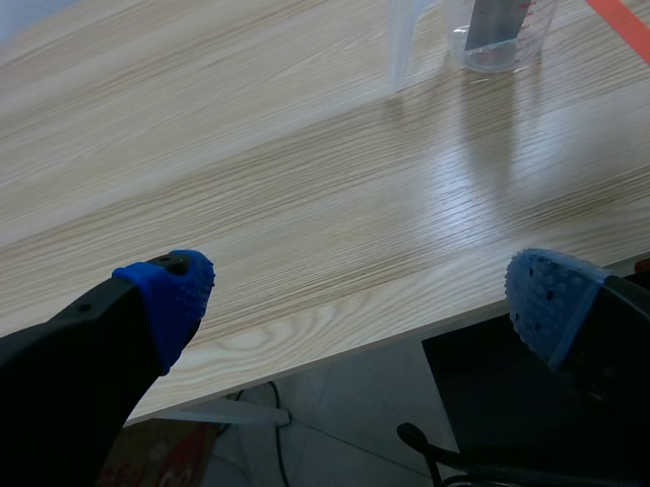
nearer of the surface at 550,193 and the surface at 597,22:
the surface at 550,193
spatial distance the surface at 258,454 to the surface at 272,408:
16.9cm
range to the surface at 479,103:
32.0cm
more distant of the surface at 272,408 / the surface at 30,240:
the surface at 272,408
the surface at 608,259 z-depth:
25.0cm
